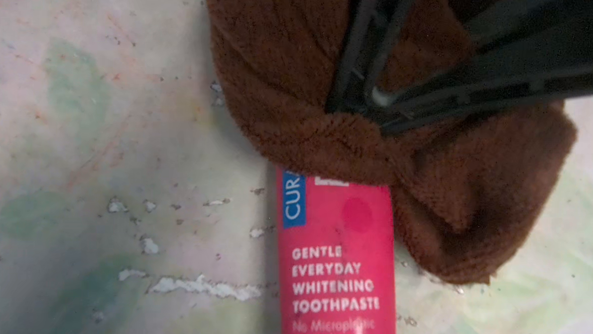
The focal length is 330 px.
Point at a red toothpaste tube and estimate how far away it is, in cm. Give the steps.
Location: (337, 262)
Opposite edges: (281, 309), (394, 306)
Size in pixels = sqrt((394 - 281)^2 + (309 - 306)^2) = 113 px
Real size ≈ 2.9 cm
Depth = focal length * real size / size in pixels = 330 * 2.9 / 113 = 8.5 cm
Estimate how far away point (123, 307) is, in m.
0.10
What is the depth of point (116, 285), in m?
0.10
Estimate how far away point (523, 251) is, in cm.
11.2
